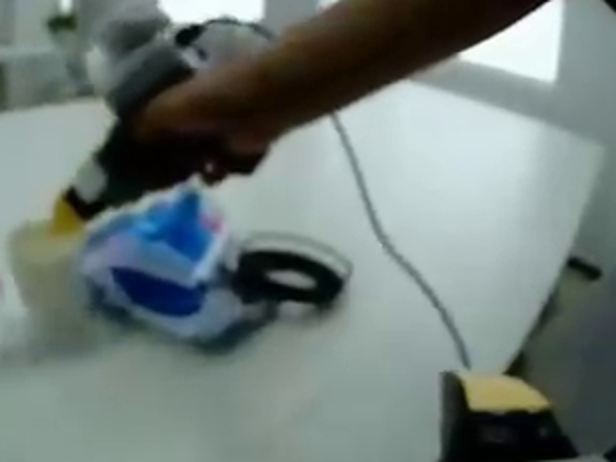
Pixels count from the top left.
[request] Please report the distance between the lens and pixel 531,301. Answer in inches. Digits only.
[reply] 17.7
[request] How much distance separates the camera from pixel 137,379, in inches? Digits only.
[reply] 11.1
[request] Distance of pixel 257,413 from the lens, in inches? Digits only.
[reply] 11.0
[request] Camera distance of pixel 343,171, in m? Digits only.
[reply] 0.750
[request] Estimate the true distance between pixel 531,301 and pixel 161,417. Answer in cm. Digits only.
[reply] 41.1
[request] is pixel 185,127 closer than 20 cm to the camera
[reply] No.
